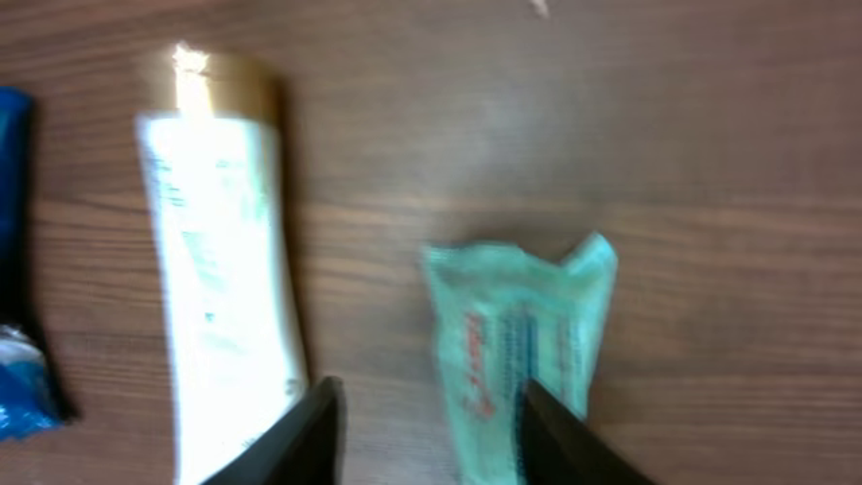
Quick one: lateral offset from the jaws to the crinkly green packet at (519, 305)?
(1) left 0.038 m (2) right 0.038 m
2
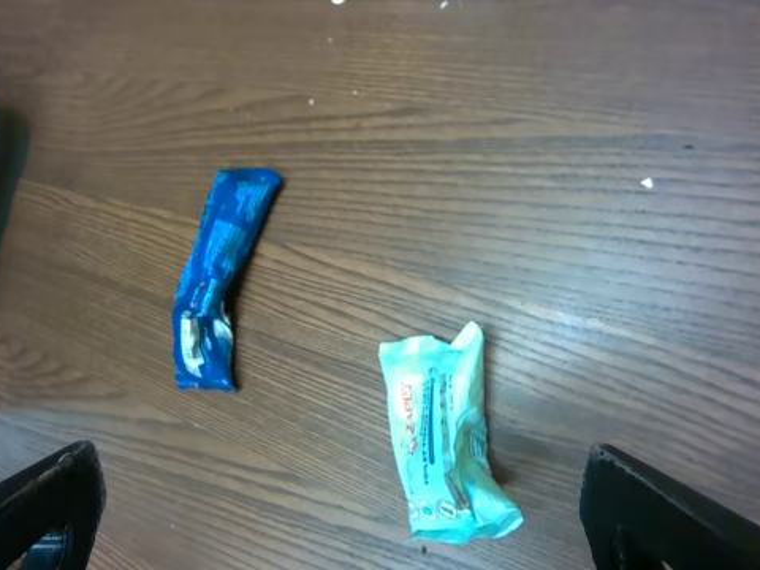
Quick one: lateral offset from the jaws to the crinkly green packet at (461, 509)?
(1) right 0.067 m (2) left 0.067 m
1
